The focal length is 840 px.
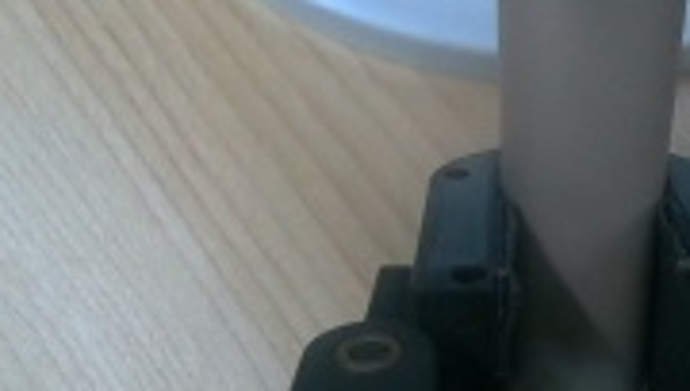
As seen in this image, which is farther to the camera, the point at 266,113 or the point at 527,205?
the point at 266,113

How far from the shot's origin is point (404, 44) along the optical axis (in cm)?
15.8

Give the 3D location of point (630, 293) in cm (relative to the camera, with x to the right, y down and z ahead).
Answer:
(3.0, 1.0, 8.5)

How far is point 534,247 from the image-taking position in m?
0.085

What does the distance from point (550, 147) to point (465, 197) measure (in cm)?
1.4

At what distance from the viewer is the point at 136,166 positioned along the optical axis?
164mm

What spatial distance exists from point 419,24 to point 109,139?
0.062 meters

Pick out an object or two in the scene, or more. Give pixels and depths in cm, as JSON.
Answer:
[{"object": "tube", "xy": [596, 113], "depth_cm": 7.4}]

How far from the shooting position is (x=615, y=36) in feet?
0.230

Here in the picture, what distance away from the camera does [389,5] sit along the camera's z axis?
0.514 feet

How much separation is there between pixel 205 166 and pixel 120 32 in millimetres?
33

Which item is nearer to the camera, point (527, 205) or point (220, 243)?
point (527, 205)

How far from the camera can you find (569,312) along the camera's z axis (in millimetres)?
85

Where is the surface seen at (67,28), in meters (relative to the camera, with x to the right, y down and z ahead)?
(-0.053, -0.032, 0.173)

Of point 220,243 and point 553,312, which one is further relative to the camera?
point 220,243

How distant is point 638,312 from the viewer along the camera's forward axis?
0.282ft

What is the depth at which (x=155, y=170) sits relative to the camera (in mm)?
164
